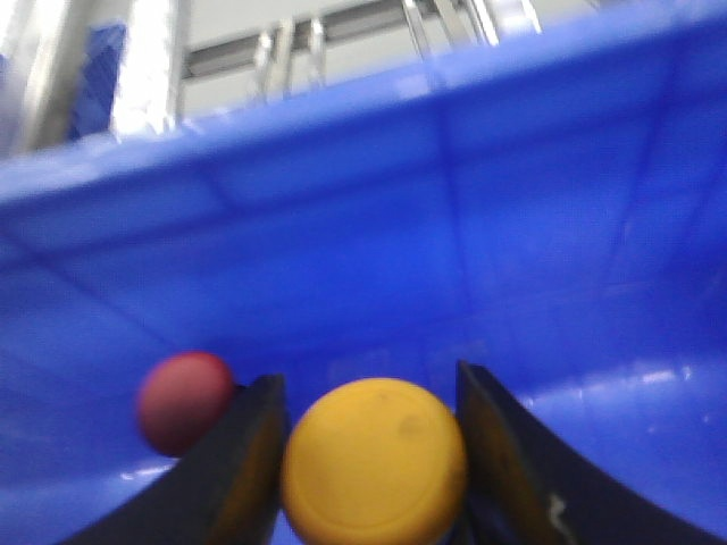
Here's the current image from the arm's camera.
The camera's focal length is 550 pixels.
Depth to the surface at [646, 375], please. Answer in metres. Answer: Estimated at 0.263 metres.
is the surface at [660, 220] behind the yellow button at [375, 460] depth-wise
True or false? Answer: True.
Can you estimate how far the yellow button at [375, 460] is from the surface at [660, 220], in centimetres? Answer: roughly 18.1 centimetres
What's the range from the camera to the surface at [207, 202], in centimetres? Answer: Around 17.8 centimetres.
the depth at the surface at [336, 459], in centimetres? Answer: Around 9.2 centimetres.
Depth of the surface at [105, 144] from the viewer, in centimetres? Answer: Roughly 16.5 centimetres.
